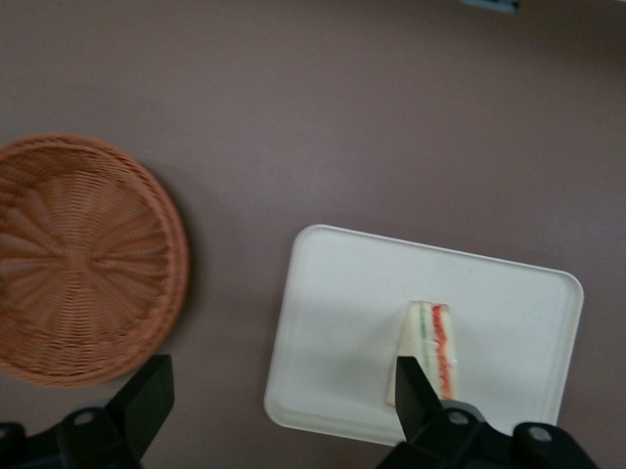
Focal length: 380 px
- my fingertips and the reddish-brown woven basket @ (78, 259), less than 300 mm apart?
= no
- How far forward, along the gripper's axis, is the sandwich @ (430, 352) from the tips of the jaws (mm)? Leave out the unit.
= 260
- Is the sandwich @ (430, 352) on the left or right of the gripper as seen in the photo?
= right
- how far from the cream tray @ (352, 293) are the gripper tips right now
Use mm. Leave out the unit.
= 331
